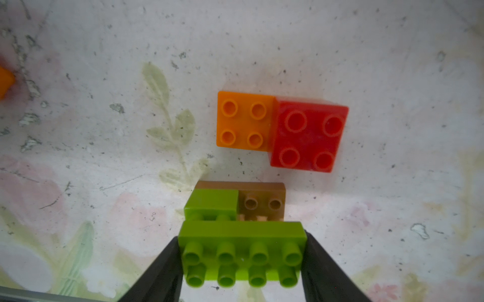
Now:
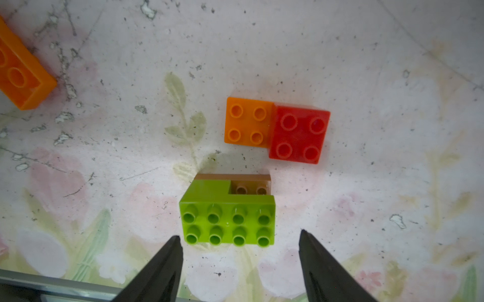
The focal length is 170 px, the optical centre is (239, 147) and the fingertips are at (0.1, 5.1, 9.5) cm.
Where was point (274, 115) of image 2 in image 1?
[276, 113]
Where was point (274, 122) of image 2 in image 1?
[276, 121]
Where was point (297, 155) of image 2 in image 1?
[305, 162]
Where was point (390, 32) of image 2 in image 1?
[423, 2]
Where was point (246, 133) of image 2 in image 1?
[243, 134]
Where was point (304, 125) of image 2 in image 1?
[315, 125]
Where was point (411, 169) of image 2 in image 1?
[440, 172]
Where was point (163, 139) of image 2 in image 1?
[145, 143]
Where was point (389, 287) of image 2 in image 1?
[406, 300]
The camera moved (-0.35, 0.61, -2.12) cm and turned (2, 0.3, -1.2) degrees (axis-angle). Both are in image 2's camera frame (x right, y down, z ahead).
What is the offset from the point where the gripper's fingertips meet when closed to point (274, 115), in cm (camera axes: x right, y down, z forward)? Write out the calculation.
Same point in image 1: (276, 113)
Lens distortion: small
Corrected for the turn = (276, 113) rotated by (-2, -0.3, 1.2) degrees = (275, 120)
Parallax in y = 120 - 115 = 5 px, too small to triangulate
Depth: about 10.3 cm
Right of the camera = (x - centre x) * depth / focal length = (274 - 239) * 10.3 / 170 = 2.1 cm
Down from the camera = (y - centre y) * depth / focal length = (115 - 147) * 10.3 / 170 = -1.9 cm
Offset = (right, down, depth) - fingertips = (2.1, -1.9, 10.3) - (0.1, 5.1, 9.5) = (2.0, -7.0, 0.8) cm
Between the fingers? no
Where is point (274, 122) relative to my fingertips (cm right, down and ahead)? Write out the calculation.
Same point in image 1: (276, 121)
Lens distortion: small
Corrected for the turn = (276, 121) rotated by (-2, -0.3, 1.2) degrees = (275, 128)
Parallax in y = 128 - 122 = 6 px, too small to triangulate
Depth: about 10.2 cm
Right of the camera = (x - centre x) * depth / focal length = (274 - 239) * 10.2 / 170 = 2.1 cm
Down from the camera = (y - centre y) * depth / focal length = (122 - 147) * 10.2 / 170 = -1.5 cm
Offset = (right, down, depth) - fingertips = (2.1, -1.5, 10.2) - (0.1, 5.1, 9.5) = (2.0, -6.6, 0.7) cm
Between the fingers? no
